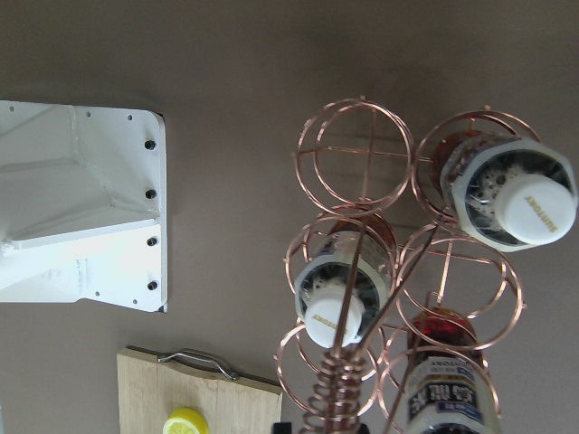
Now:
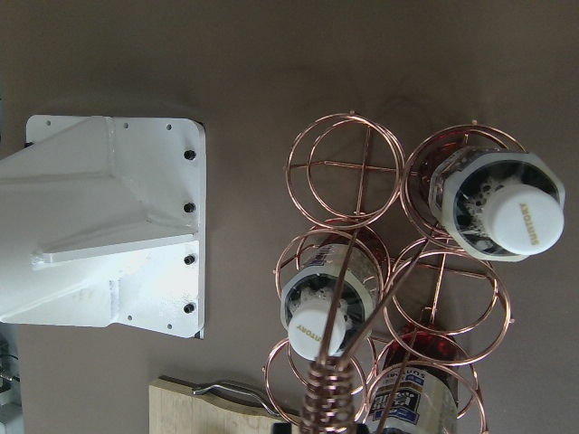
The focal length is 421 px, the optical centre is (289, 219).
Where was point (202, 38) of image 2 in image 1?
[160, 33]
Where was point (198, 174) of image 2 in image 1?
[158, 162]
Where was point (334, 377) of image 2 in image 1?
moved
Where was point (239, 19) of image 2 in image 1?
[195, 17]
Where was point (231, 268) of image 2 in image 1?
[190, 250]
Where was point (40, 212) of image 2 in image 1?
[8, 202]
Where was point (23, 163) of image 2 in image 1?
out of view
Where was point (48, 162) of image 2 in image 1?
[13, 151]
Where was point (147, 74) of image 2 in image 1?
[107, 65]
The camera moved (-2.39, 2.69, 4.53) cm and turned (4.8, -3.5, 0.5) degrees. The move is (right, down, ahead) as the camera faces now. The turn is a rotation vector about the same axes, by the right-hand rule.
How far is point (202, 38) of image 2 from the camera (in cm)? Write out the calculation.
Match in image 1: (160, 33)
Lens distortion: small
Without the rotation = (160, 33) rotated by (-4.8, 3.5, -0.5) degrees = (190, 77)
Shift in y = 77 − 38 = 39 px
Pixels from centre = 77 − 219 = -142 px
Depth = (focal length × move down − pixels from centre × move ahead) / shift = (421 × 2.69 − (-142) × 4.53) / 39 = (1132.49 − (-643.26)) / 39 = 1775.75 / 39 = 45.5 cm
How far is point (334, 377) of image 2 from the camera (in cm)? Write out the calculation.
Match in image 1: it moved, so can't triangulate
Depth ≈ 16.4 cm
